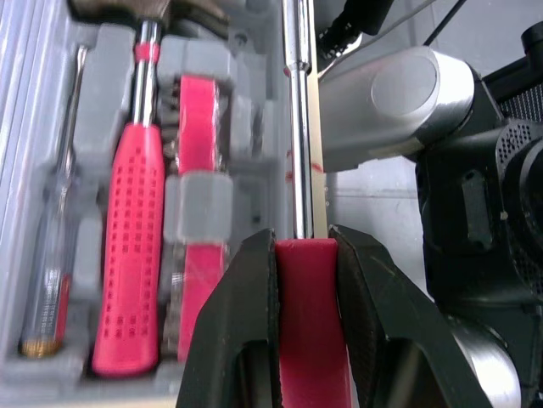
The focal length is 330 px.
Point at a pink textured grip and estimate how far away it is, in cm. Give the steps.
Position in the image: (127, 337)
Edges: (124, 374), (134, 125)
Span in the image = sqrt((134 - 124)^2 + (374 - 125)^2) = 249 px
Physical span: about 10.0 cm
Distance from the camera = focal length * physical span / span in the image = 330 * 10.0 / 249 = 13.3 cm
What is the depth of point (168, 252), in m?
0.142
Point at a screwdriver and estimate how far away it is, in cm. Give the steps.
Position in the image: (44, 325)
Edges: (39, 357), (82, 46)
Span in the image = sqrt((82 - 39)^2 + (357 - 46)^2) = 314 px
Physical span: about 13.0 cm
Distance from the camera = focal length * physical span / span in the image = 330 * 13.0 / 314 = 13.7 cm
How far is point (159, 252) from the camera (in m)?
0.139
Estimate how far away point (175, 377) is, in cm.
12.9
